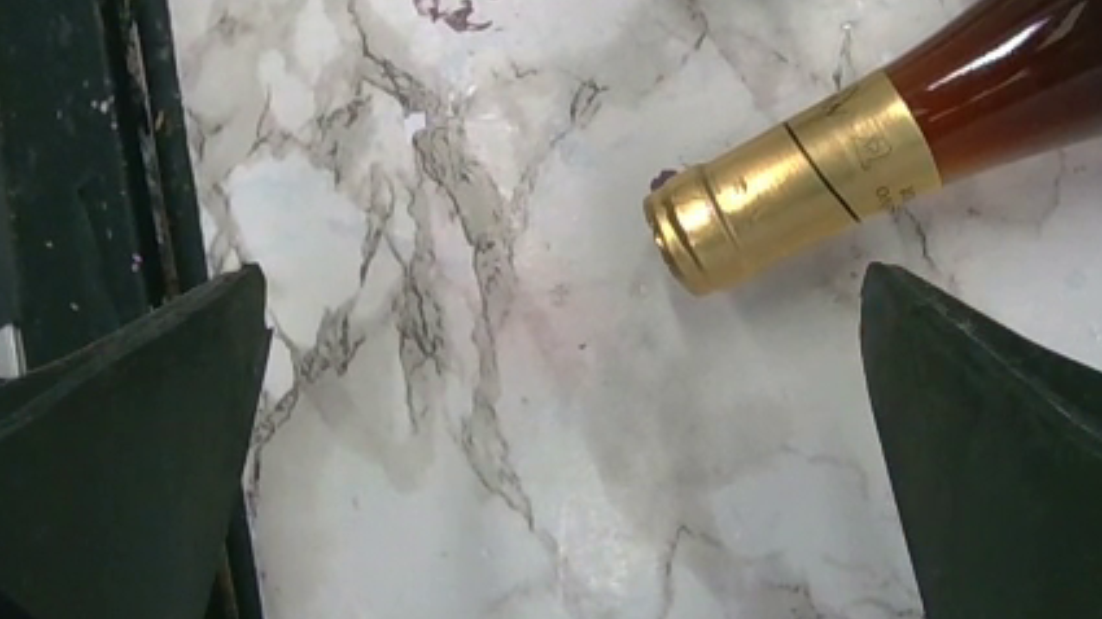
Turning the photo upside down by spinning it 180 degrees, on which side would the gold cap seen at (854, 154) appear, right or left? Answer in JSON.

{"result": "left"}

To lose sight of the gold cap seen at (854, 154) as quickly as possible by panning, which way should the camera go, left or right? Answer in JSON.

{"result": "left"}

